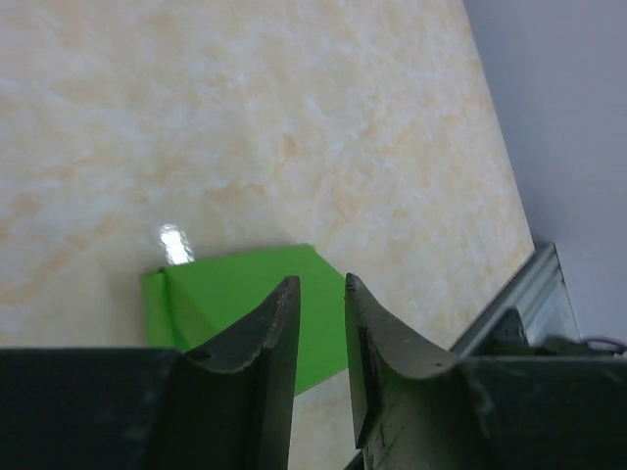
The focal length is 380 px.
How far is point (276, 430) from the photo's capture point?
0.220 ft

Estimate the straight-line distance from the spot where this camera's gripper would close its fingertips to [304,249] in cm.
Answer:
15.5

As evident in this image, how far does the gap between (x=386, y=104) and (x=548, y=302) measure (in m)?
0.459

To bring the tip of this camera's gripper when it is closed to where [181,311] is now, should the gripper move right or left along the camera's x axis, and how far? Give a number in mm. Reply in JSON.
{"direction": "left", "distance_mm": 79}

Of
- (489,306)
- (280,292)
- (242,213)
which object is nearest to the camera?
(280,292)

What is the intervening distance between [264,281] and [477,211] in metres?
0.385

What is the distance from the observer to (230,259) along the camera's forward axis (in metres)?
0.256

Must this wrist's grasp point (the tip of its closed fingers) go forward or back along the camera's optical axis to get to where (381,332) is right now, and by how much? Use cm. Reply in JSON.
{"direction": "back", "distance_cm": 6.0}

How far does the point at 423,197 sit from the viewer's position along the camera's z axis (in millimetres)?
452

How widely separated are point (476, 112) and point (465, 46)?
0.101 meters

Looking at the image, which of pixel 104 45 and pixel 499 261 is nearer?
pixel 104 45

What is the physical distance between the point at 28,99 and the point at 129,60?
67mm

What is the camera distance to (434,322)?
1.437ft

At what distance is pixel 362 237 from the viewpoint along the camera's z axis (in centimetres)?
37.8

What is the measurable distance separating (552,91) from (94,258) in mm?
663

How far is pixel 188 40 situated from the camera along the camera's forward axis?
28.3 cm

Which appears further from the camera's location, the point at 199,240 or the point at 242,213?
the point at 242,213

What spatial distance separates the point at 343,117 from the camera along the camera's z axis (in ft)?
1.245

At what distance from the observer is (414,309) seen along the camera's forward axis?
417 millimetres

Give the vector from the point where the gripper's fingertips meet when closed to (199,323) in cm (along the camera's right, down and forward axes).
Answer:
(-6.5, 2.8, 5.7)

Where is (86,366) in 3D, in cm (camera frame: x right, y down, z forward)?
(-2.0, 1.2, 3.3)

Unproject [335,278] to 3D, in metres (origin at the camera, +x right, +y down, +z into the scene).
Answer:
(0.013, 0.032, 0.284)

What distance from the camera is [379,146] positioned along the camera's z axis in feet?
1.348

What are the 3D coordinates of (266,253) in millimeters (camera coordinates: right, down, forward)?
(-37, 13, 279)

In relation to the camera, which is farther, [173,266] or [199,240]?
[199,240]

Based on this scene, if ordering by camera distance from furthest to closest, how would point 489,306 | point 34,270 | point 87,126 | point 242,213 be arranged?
point 489,306
point 242,213
point 87,126
point 34,270

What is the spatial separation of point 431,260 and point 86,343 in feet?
1.155
